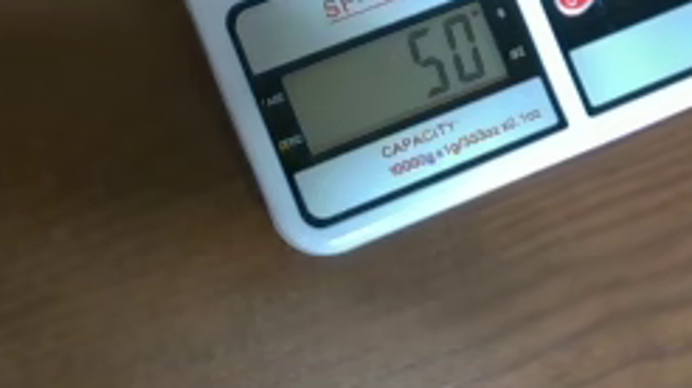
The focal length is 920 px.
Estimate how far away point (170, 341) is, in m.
0.217
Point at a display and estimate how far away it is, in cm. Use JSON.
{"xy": [428, 63], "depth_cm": 21.7}
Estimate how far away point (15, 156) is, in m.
0.223
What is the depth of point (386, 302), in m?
0.222
